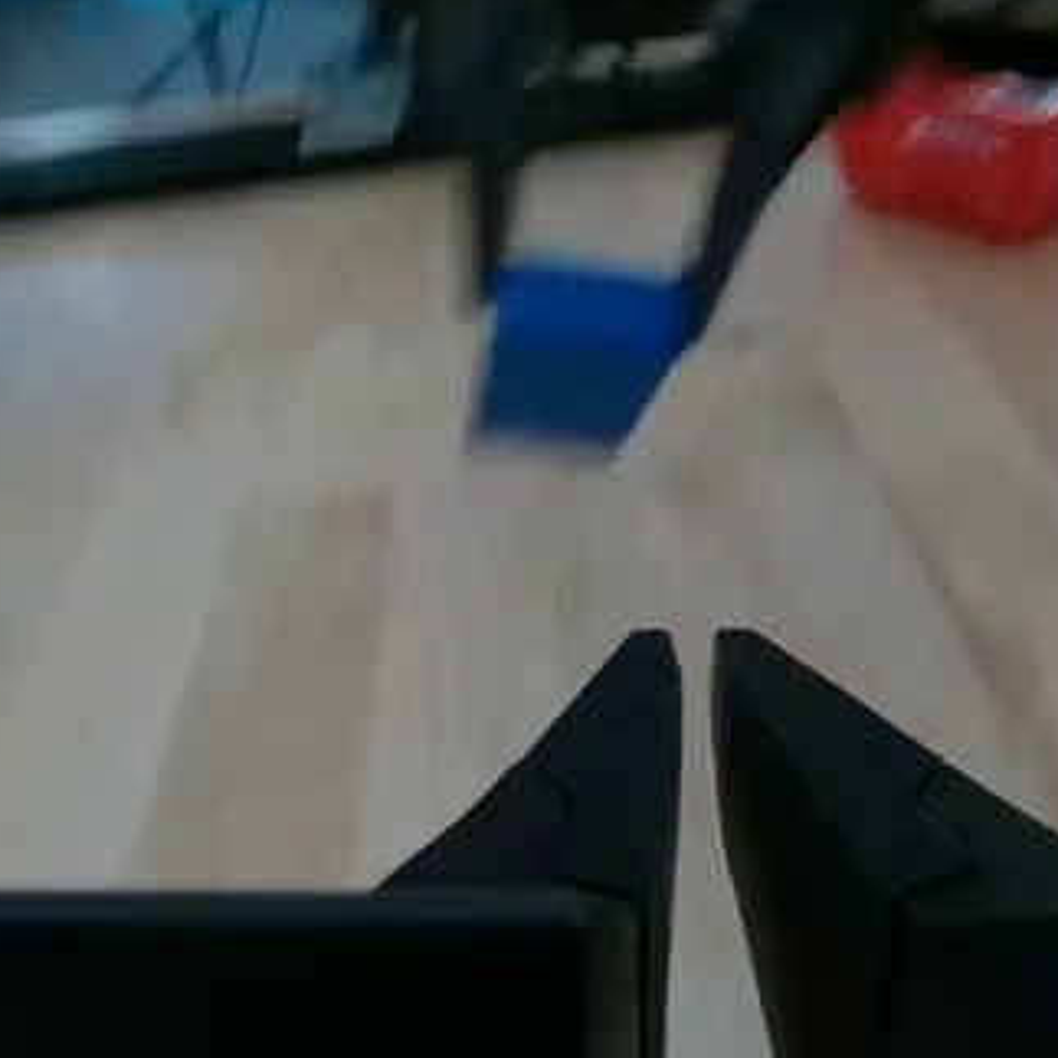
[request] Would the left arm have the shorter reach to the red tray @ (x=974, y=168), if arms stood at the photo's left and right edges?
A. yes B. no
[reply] B. no
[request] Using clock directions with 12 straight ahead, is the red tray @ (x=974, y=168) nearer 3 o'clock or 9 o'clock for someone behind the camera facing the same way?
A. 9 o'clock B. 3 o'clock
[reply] B. 3 o'clock
